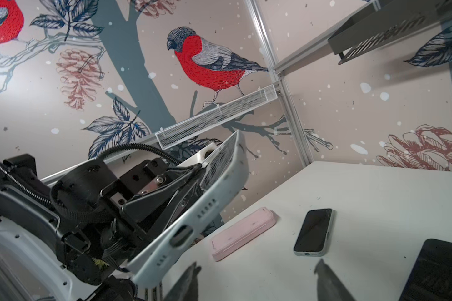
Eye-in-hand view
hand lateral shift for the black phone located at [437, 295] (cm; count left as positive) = -25
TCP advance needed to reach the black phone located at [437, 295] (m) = 0.12
